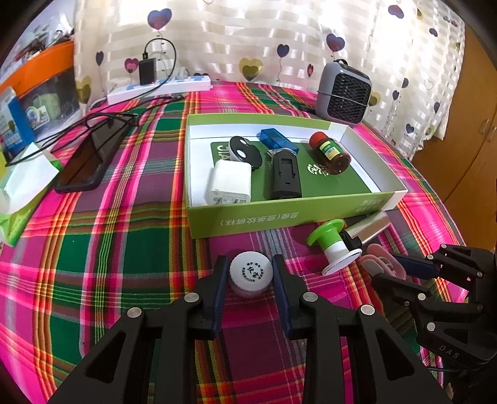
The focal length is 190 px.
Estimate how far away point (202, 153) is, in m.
0.20
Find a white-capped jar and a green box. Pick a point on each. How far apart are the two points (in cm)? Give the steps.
White-capped jar: at (251, 275), depth ≈ 10.9 cm
Green box: at (280, 218), depth ≈ 14.1 cm
Offset across the image ≈ 4.0 cm
Depth offset = 14.1 − 10.9 = 3.2 cm
Total distance = √(offset across the image² + depth offset²) = √(4.0² + 3.2²) = 5.1 cm
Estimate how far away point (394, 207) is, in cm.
19.3
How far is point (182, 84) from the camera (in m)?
0.34
